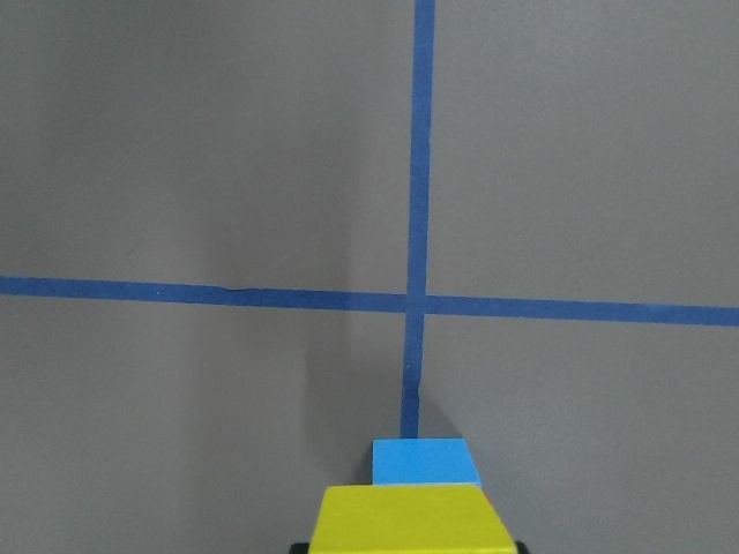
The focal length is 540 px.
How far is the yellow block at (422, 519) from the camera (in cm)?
15.2
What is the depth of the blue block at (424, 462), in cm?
26.7
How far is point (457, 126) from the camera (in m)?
0.27
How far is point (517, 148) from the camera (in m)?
0.27
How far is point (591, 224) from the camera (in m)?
0.28
